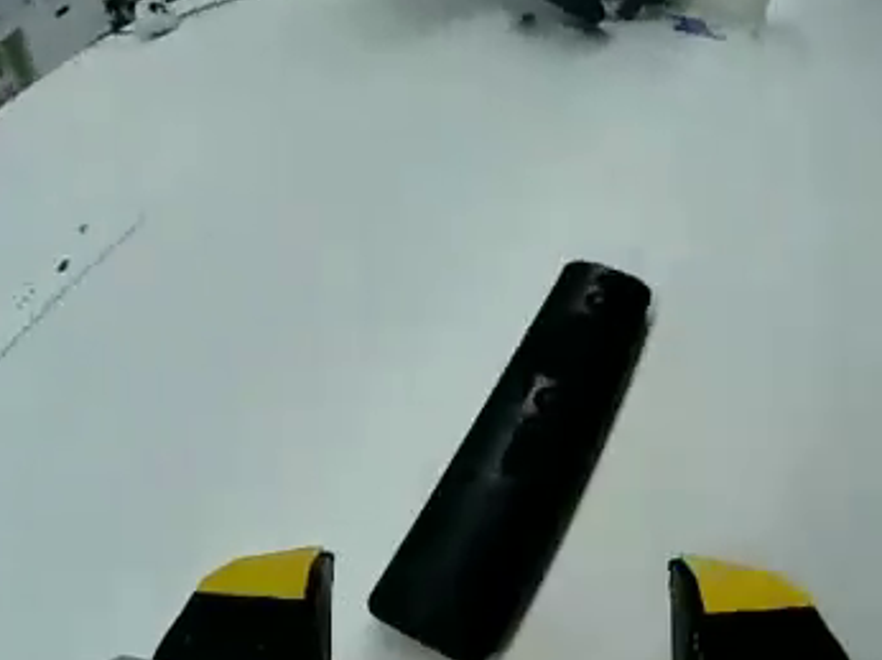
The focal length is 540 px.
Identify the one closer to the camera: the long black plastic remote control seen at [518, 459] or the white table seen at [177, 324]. the long black plastic remote control
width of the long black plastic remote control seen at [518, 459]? 41 millimeters
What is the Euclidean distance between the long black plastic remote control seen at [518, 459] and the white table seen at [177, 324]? 169 millimeters
